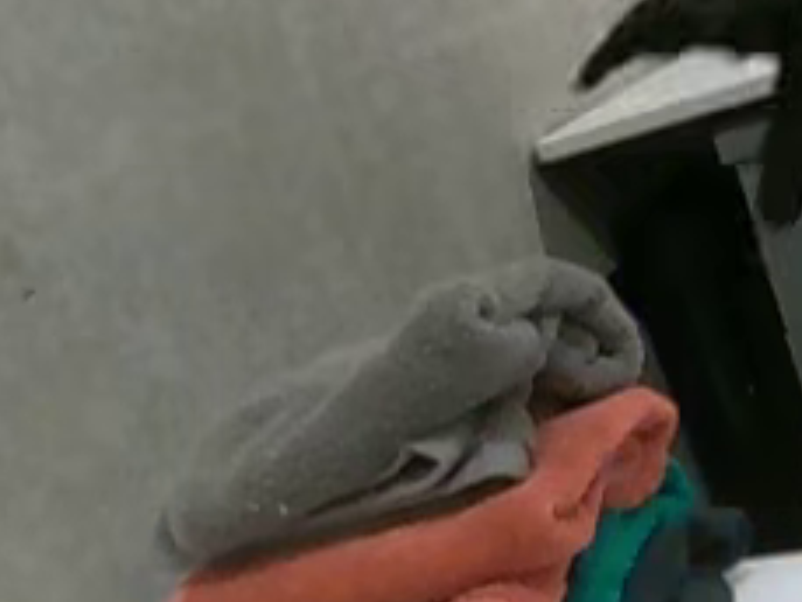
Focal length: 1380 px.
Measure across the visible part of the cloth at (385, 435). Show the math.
Real size ≈ 24.0 cm
Opposite edges: (177, 556), (616, 301)
Apparent size = √((616 - 177)² + (556 - 301)²) = 508 px
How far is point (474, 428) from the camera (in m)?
0.581
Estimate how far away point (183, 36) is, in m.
1.210
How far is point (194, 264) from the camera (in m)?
1.149
